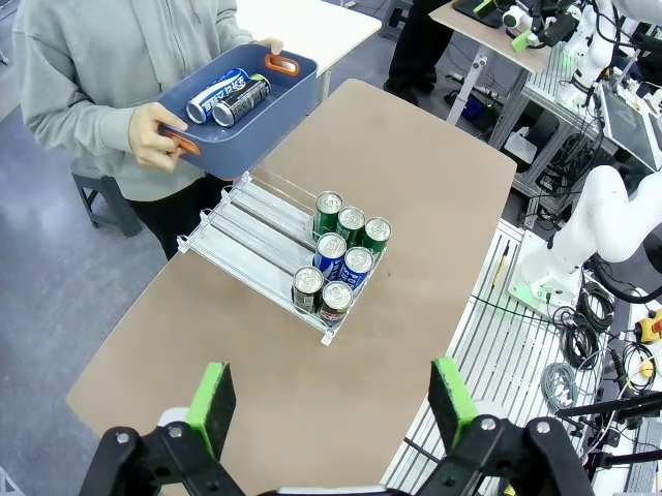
Along the viewing direction, how far away is the point at (603,120)?
=> 1.48 m.
Tell me the distance between the camera and the point at (395,278).
=> 0.80 m.
I'm trying to tell which is farther from the camera, the point at (337,32) or the point at (88,233).
=> The point at (88,233).
